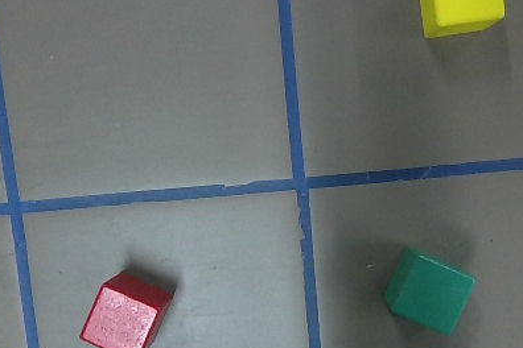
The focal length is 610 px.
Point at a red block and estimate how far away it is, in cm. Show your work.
Location: (130, 306)
Endpoints: (94, 302), (158, 330)
Size in the image = √((158 - 94)² + (330 - 302)²) = 70 px
True size ≈ 5.3 cm
Distance from the camera = focal length · true size / size in the image = 610 · 5.3 / 70 = 46.2 cm
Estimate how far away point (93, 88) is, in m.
0.496
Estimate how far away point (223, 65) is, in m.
0.493
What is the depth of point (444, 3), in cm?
43.8
